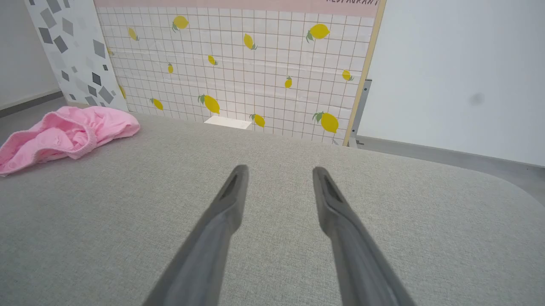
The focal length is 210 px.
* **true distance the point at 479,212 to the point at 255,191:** 0.344 meters
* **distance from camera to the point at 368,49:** 0.758 meters
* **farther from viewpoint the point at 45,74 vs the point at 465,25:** The point at 45,74
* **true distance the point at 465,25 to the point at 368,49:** 0.393 meters
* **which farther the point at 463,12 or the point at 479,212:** The point at 463,12
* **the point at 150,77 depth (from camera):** 1.064 meters
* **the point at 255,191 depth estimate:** 0.318 meters
